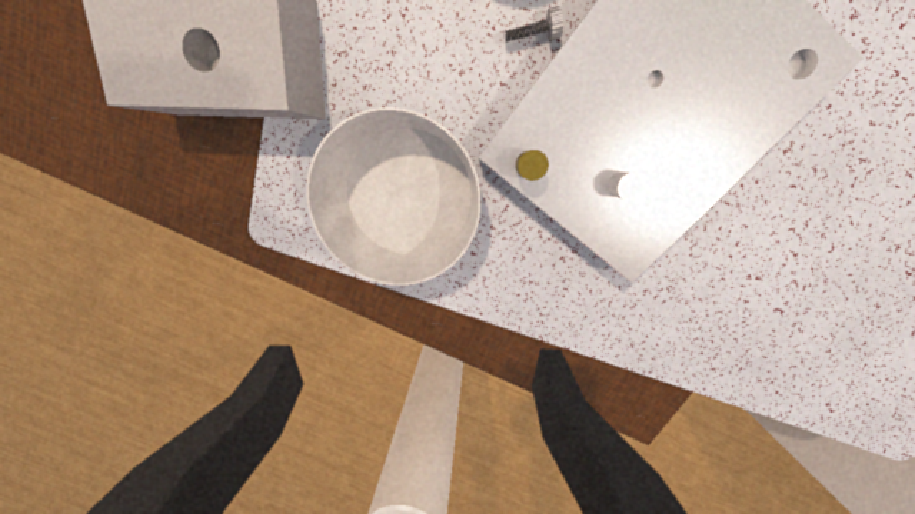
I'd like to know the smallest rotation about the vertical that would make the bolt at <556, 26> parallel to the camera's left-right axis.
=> 12°
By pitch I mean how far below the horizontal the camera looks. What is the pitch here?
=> 73°
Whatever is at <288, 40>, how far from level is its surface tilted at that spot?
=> 89°
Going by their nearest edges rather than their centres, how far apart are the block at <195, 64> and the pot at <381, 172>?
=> 1 inch
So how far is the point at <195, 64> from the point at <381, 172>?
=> 5 inches
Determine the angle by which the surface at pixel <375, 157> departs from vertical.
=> 90°
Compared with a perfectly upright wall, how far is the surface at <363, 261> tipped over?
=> 6°
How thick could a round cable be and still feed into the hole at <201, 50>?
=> 1 inch
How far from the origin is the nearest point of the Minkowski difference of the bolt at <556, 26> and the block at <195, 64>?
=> 5 inches
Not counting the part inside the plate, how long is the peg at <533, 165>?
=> 1 inch
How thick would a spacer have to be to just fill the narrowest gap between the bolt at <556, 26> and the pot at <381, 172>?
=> 3 inches
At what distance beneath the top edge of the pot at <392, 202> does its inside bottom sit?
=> 2 inches
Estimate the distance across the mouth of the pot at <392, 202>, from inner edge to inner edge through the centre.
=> 5 inches
